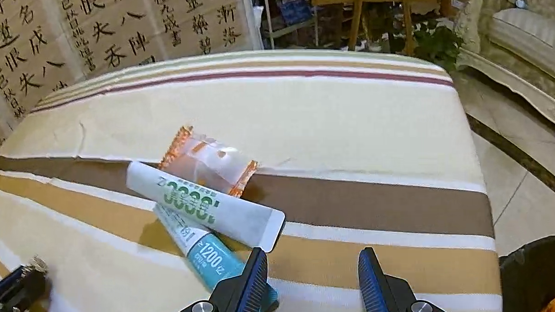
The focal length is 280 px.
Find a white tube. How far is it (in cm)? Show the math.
Pixel: (203, 204)
Edges: (196, 225), (209, 188)
Span in pixels = √((209 - 196)² + (225 - 188)²) = 39 px
Real span ≈ 2.0 cm
Depth = focal length · real span / span in pixels = 280 · 2.0 / 39 = 14.4 cm
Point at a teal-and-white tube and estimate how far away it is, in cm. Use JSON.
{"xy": [212, 257], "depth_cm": 12.9}
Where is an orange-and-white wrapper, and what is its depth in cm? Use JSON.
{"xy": [210, 161], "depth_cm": 15.4}
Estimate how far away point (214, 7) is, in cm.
77.5
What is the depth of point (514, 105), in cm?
117.3
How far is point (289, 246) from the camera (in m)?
0.139
